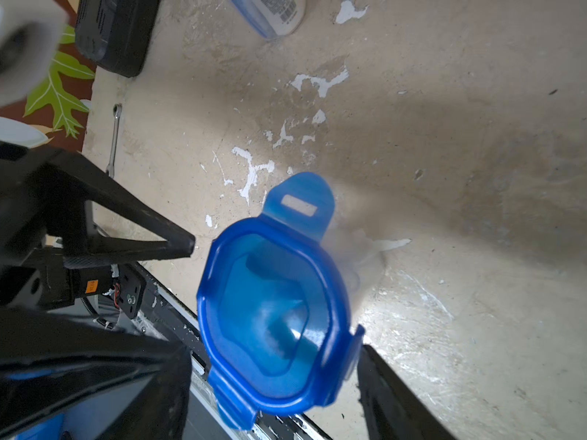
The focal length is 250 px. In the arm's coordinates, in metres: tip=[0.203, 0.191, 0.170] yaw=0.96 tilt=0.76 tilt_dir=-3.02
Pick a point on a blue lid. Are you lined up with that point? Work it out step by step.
Blue lid: pixel (282, 347)
Going straight down, the gripper lands at: (295, 344)
Offset right in the image ≈ -0.006 m
Offset up in the image ≈ -0.003 m
Image right, in the arm's axes = (cos(yaw), sin(yaw)) = (cos(0.96), sin(0.96)) = (0.574, 0.819)
Image up, in the arm's axes = (-sin(yaw), cos(yaw)) = (-0.819, 0.574)
Move = offset right · image right + offset up · image up = -0.006 · (0.574, 0.819) + (-0.003) · (-0.819, 0.574) = (-0.001, -0.007) m
Goal = tip + move = (0.203, 0.191) + (-0.001, -0.007) = (0.202, 0.184) m
Distance to move = √((-0.001)² + (-0.007)²) = 0.007 m
Lined up (within 0.02 m)? 0.007 < 0.02, so yes
